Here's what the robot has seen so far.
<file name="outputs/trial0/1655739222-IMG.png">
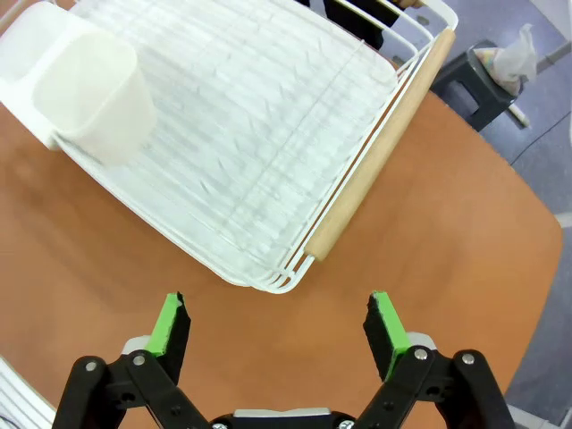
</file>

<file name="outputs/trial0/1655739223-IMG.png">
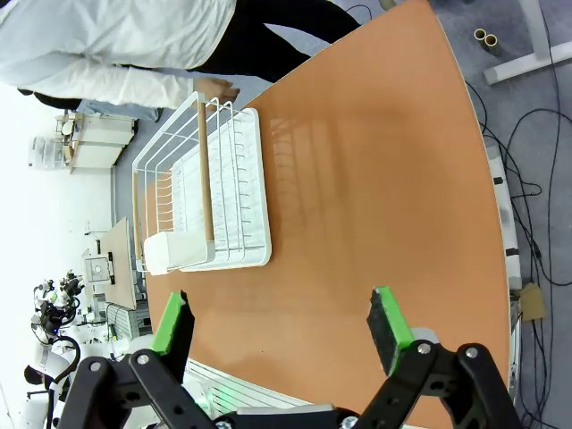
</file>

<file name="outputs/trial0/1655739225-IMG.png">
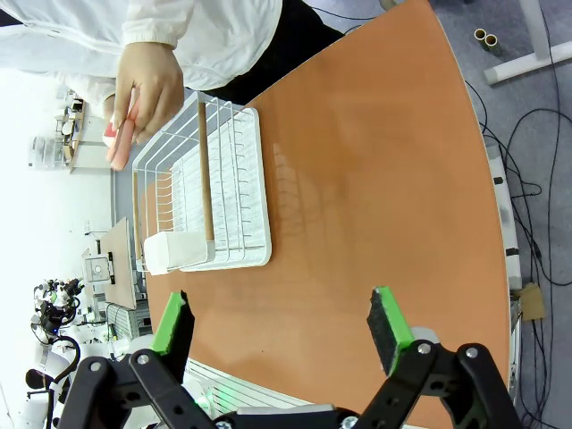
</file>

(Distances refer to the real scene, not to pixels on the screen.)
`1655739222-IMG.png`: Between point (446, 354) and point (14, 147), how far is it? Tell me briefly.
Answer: Estimated: 0.571 m.
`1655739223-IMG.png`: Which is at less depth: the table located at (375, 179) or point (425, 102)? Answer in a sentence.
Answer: It looks like point (425, 102) is nearer.
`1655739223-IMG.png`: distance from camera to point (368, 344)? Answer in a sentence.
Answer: It's about 0.434 m away.
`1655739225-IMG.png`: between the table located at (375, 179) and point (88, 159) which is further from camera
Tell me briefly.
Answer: Point (88, 159), I'd say.
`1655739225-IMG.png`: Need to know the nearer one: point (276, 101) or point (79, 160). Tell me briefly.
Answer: Point (276, 101), by the look of it.
